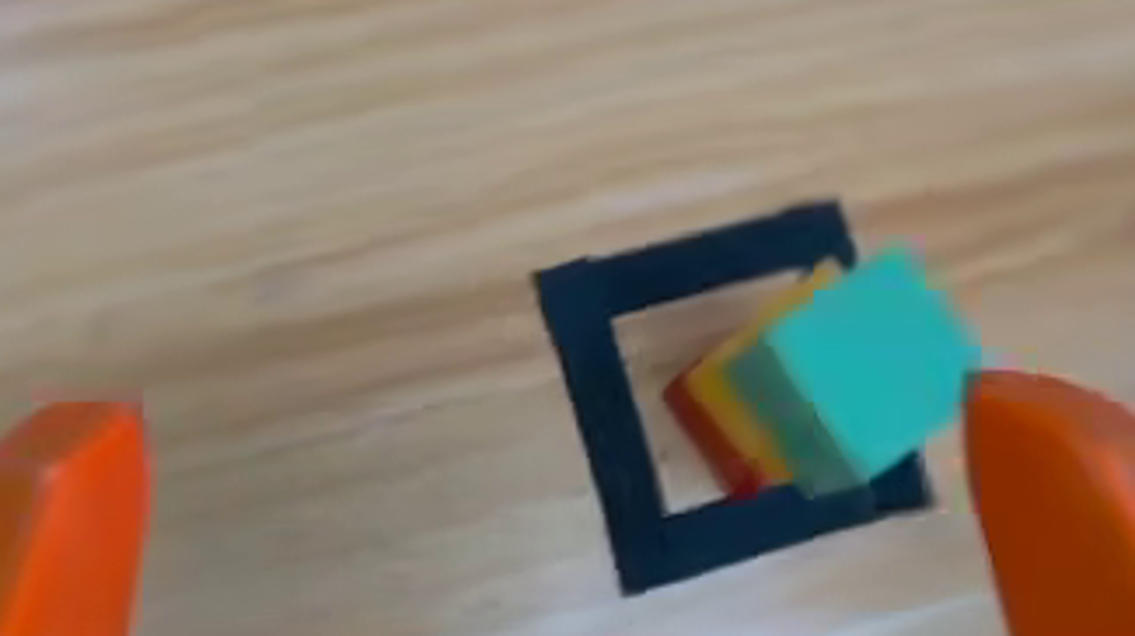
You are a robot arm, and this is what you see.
Give the horizontal direction the green cube seen at (x=864, y=372) has to move in to be centred in the image. Left
With an aperture of 7 centimeters, is the gripper wide enough for the green cube seen at (x=864, y=372)? (Y/N) Y
Imagine someone sliding the green cube seen at (x=864, y=372) over to the square seen at (x=661, y=546). Right or left, in the image? Left
To reach the square seen at (x=661, y=546) in this image, which way should the green cube seen at (x=864, y=372) go vertically? Down
